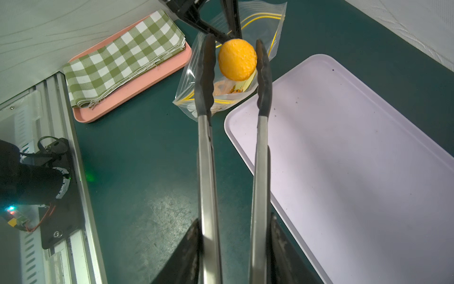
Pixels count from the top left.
Operator: Locate a pink tray with one point.
Robot: (137, 85)
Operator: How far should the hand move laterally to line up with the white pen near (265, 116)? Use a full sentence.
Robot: I can't tell, because I don't see any white pen.
